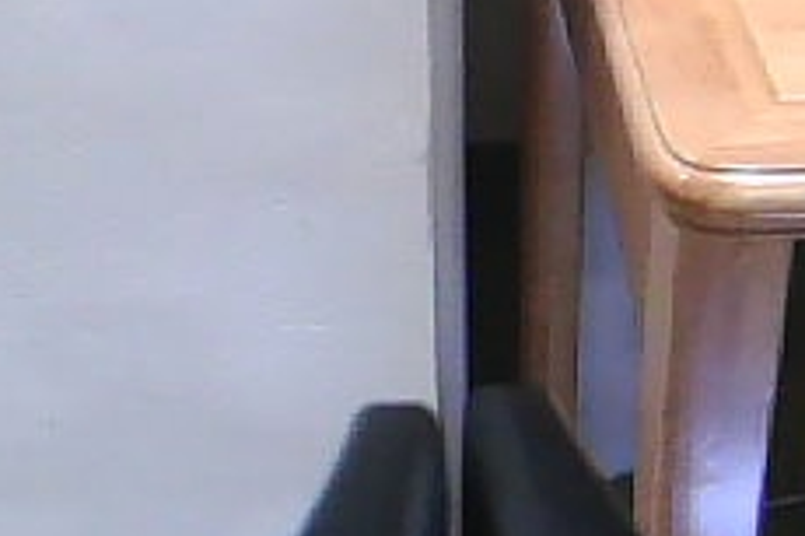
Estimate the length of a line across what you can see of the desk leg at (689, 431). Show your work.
True span ~ 4.2 cm
Opposite edges: (643, 426), (768, 440)
Span in pixels = sqrt((768 - 643)**2 + (440 - 426)**2) = 126 px
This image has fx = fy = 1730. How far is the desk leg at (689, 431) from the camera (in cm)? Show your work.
Depth = focal length * true span / span in pixels = 1730 * 4.2 / 126 = 57.7 cm
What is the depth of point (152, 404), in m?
0.910
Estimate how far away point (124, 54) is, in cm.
80.6
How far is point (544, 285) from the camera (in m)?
0.896
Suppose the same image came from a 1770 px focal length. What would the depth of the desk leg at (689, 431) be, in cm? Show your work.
Depth = focal length * true span / span in pixels = 1770 * 4.2 / 126 = 59.0 cm
